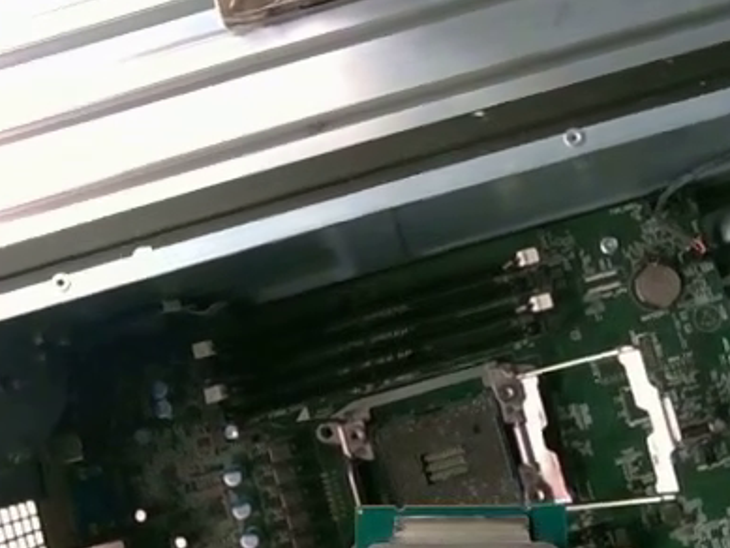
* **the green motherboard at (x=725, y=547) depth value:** 310 mm
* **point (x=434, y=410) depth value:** 327 mm
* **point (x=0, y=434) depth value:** 262 mm
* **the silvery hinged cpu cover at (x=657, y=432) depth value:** 274 mm
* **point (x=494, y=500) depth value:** 318 mm
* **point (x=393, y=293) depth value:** 338 mm
